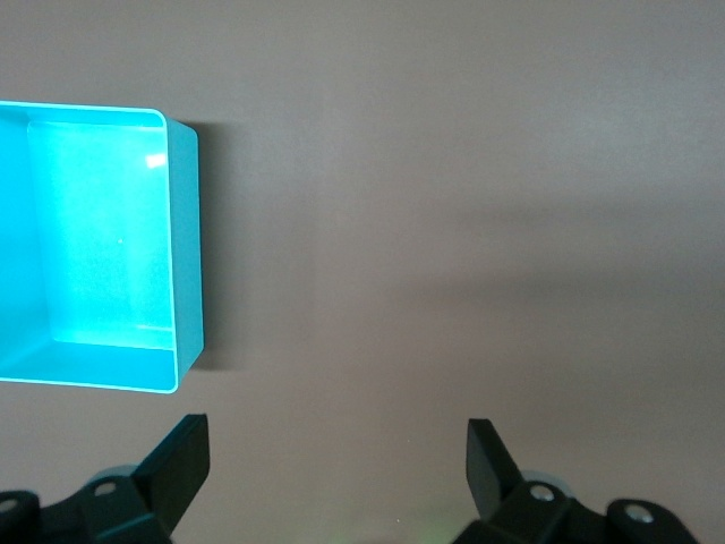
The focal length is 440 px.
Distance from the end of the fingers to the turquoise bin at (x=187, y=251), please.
0.427 m
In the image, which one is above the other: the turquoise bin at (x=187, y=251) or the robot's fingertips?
the turquoise bin at (x=187, y=251)
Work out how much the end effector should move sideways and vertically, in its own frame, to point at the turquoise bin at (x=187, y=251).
0.205 m to the left, 0.061 m up
